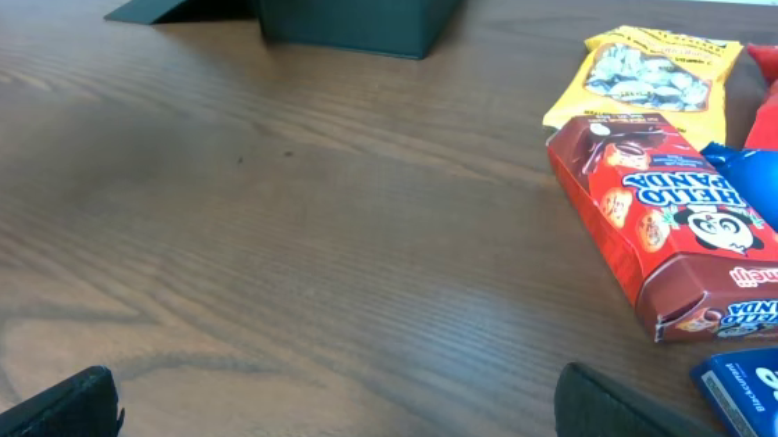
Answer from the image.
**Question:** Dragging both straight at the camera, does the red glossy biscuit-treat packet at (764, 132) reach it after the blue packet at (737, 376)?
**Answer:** Yes

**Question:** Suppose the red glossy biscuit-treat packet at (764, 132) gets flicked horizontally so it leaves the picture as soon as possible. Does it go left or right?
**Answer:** Right

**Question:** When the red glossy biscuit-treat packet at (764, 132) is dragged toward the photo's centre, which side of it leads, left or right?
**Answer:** Left

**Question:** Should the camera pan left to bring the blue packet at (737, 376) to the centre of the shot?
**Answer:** No

